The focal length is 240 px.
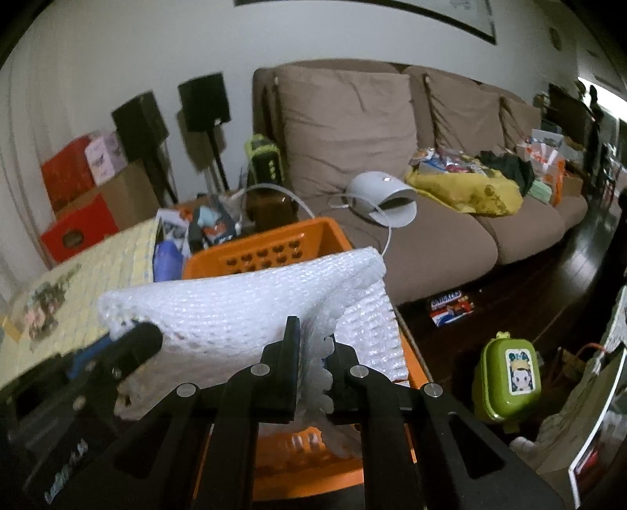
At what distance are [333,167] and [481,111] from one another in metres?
0.89

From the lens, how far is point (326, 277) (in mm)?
147

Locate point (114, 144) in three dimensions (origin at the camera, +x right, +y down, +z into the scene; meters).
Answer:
(-0.707, -0.424, 0.596)

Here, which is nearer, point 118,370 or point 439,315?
point 118,370

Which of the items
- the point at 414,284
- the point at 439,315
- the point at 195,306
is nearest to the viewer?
the point at 195,306

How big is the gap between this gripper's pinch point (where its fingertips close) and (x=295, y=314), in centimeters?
1.1

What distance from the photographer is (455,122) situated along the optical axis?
0.80 meters

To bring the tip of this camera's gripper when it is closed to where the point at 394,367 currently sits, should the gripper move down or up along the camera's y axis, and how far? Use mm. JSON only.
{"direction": "down", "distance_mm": 19}

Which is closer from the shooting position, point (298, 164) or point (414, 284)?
point (414, 284)

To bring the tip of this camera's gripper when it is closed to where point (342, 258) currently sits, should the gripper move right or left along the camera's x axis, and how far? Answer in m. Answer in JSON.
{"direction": "right", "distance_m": 0.022}

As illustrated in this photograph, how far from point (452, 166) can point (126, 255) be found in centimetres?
91.1

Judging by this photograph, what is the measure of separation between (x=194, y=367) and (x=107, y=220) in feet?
2.66

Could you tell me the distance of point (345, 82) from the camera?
0.70m

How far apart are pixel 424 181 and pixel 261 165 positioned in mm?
554

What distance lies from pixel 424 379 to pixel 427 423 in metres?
0.14

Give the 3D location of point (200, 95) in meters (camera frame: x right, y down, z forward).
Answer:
(-0.393, -0.602, 0.670)

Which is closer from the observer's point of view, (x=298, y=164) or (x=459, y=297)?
(x=298, y=164)

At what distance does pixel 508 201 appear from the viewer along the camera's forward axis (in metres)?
0.55

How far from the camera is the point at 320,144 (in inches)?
28.34

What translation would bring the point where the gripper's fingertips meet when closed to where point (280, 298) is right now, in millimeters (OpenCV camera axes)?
(-17, -14, 10)

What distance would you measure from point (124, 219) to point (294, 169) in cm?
62.4

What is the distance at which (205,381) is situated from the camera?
0.359 feet

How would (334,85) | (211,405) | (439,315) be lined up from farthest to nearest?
(439,315) > (334,85) > (211,405)

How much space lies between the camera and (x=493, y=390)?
410 millimetres

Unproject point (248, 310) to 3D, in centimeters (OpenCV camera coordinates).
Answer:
(-3.4, 2.9, 13.4)

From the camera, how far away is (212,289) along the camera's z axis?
13.9cm

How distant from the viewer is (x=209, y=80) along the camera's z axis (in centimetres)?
64.9
